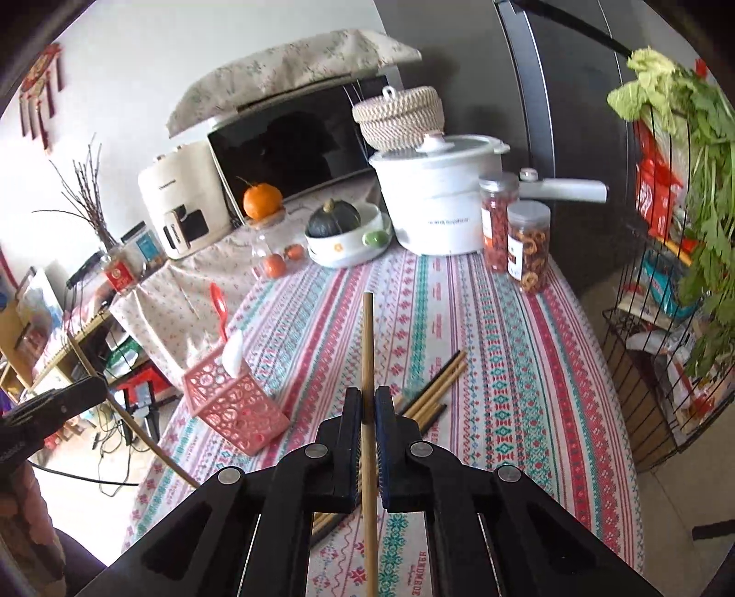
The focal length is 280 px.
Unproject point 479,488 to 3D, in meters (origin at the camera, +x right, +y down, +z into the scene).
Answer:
(0.031, 0.046, 0.065)

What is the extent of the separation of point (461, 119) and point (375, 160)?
15.46 inches

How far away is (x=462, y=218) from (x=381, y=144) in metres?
0.212

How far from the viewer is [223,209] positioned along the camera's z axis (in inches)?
25.52

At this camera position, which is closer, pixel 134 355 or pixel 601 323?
pixel 601 323

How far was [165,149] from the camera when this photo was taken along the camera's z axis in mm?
615

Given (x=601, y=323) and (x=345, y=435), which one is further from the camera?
(x=601, y=323)

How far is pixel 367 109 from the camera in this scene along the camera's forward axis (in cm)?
38.2

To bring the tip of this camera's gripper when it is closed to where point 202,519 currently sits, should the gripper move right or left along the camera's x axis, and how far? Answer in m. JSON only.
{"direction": "left", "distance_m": 0.043}

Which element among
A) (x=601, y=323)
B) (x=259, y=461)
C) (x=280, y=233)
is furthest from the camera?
(x=280, y=233)

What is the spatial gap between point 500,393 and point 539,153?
0.500 meters

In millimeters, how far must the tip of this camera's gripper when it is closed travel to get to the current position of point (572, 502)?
201

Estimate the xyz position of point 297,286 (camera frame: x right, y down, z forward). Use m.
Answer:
(-0.135, -0.068, 0.519)

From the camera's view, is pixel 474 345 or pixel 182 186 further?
pixel 182 186

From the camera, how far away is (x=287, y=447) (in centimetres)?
28.0

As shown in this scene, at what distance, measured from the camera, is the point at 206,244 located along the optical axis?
2.122 feet

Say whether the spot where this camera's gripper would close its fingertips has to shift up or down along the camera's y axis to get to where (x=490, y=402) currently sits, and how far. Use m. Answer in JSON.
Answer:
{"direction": "down", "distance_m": 0.042}

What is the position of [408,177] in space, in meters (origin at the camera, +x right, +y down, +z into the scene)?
(0.057, -0.213, 0.374)

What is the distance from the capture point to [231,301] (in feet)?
2.454

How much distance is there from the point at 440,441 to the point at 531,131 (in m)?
0.592

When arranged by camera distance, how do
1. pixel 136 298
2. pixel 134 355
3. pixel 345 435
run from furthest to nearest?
pixel 134 355, pixel 136 298, pixel 345 435

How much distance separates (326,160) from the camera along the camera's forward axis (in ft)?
1.941

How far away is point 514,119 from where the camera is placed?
1.400ft

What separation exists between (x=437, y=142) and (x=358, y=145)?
278 millimetres

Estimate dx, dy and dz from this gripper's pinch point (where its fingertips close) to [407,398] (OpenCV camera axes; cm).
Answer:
(3.9, 4.4, 16.1)

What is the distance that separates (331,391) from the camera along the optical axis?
324mm

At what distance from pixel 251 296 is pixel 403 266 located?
1.024 ft
